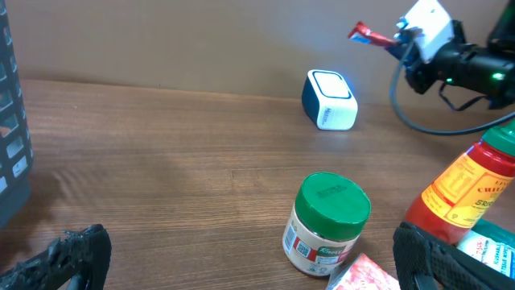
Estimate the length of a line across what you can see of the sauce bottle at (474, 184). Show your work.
Actual span ≈ 6.2 cm
Edges: (452, 162), (493, 203)
Span in pixels = √((493 − 452)² + (203 − 162)²) = 58 px
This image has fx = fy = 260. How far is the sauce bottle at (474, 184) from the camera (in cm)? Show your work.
Depth = focal length × actual span ÷ span in pixels = 260 × 6.2 ÷ 58 = 27.8 cm
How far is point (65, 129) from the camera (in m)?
0.394
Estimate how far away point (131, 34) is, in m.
0.510
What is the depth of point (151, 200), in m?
0.309
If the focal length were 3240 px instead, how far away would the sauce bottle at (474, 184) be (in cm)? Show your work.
Depth = focal length × actual span ÷ span in pixels = 3240 × 6.2 ÷ 58 = 346.3 cm
